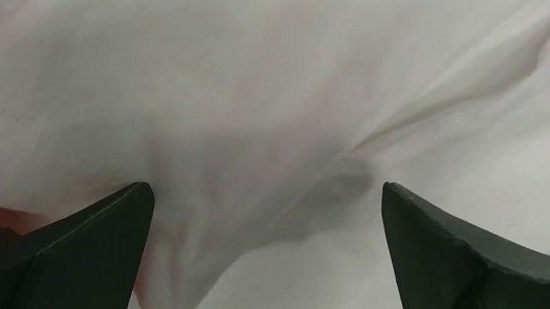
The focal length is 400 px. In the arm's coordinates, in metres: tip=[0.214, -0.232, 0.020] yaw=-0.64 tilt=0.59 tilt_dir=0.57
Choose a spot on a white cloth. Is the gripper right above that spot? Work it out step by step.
White cloth: at (267, 49)
Going straight down, the gripper lands at: (261, 183)
Gap right in the image: about 0.003 m
Gap up in the image: about 0.051 m
Image right, in the arm's axes = (cos(yaw), sin(yaw)) = (cos(-0.64), sin(-0.64)) = (0.802, -0.597)
Image up, in the arm's axes = (-sin(yaw), cos(yaw)) = (0.597, 0.802)
Move = gap right * image right + gap up * image up = 0.003 * (0.802, -0.597) + 0.051 * (0.597, 0.802) = (0.033, 0.039) m
Goal = tip + move = (0.214, -0.232) + (0.033, 0.039) = (0.247, -0.193) m
Distance to move = sqrt(0.033^2 + 0.039^2) = 0.051 m
Lined up (within 0.02 m)? 0.051 >= 0.02, so no
